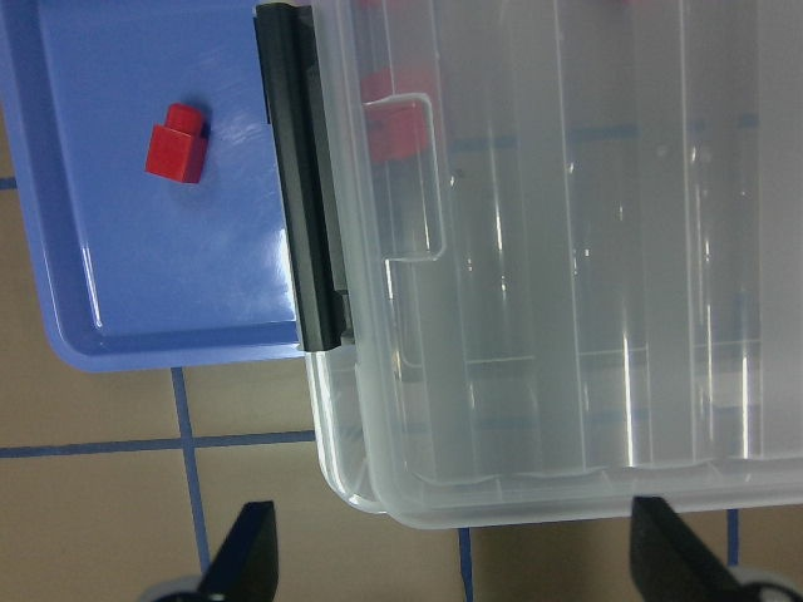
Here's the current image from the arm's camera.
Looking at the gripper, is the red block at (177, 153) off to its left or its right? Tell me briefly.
My answer: left.
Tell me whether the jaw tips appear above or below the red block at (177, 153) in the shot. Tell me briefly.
The jaw tips appear below the red block at (177, 153) in the shot.
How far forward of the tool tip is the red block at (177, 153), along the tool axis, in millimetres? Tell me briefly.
Approximately 297 mm.
